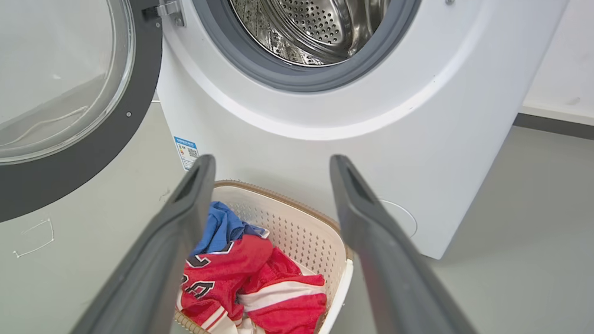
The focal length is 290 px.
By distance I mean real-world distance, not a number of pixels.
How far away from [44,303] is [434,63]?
2.567ft

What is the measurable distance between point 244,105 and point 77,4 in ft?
0.969

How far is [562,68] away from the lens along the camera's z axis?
0.793m

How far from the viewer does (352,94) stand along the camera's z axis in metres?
0.439

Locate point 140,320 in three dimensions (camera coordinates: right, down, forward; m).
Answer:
(-0.033, 0.032, 0.060)

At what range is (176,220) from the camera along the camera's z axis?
0.267 ft

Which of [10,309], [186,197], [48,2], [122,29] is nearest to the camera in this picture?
[186,197]

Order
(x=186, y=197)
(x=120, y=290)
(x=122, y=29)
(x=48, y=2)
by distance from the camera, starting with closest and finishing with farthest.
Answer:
1. (x=120, y=290)
2. (x=186, y=197)
3. (x=48, y=2)
4. (x=122, y=29)

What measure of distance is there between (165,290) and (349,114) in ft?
1.387

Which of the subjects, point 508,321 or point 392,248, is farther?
point 508,321

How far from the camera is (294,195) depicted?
61.7cm

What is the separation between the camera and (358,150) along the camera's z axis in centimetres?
47.8

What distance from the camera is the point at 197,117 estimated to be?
588 millimetres

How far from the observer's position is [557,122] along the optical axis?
88.0 cm

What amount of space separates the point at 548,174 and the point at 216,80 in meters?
0.838

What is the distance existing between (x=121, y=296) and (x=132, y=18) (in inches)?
19.08

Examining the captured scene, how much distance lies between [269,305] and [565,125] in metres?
0.961

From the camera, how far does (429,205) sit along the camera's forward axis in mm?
494

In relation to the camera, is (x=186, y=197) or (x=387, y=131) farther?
(x=387, y=131)

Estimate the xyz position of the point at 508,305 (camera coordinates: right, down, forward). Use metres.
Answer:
(0.364, 0.239, 0.545)

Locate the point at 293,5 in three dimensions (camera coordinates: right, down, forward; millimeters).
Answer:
(-11, -428, 745)

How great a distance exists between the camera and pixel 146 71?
18.24 inches

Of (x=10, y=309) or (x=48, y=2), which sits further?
(x=10, y=309)
